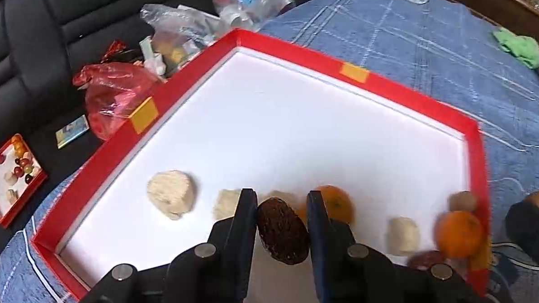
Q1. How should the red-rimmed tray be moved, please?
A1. Please keep it level and lift it from opposite sides so that nothing rolls around or falls out.

Q2. Give me the range from the camera to the dark brown wrinkled fruit at (282, 234). Give it in centimetres. Use a full sentence.
A2. Along the camera's viewing axis, the dark brown wrinkled fruit at (282, 234) is 10.2 cm out.

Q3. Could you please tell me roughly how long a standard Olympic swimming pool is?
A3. A standard Olympic swimming pool is 50 metres long.

Q4. How far should the jaws open to grab the dark brown wrinkled fruit at (282, 234) (centimetres)? Use a full sentence.
A4. The real-world width of the dark brown wrinkled fruit at (282, 234) is close to 1.8 cm.

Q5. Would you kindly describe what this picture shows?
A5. A black gripper holds a dark brown, wrinkled object over a white tray with a red rim, which contains several pale chunks and some orange and brown round items and rests on a blue denim-look cover, with plastic bags nearby.

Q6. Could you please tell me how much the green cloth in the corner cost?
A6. I'm sorry, but the photo can't tell me what the green cloth cost.

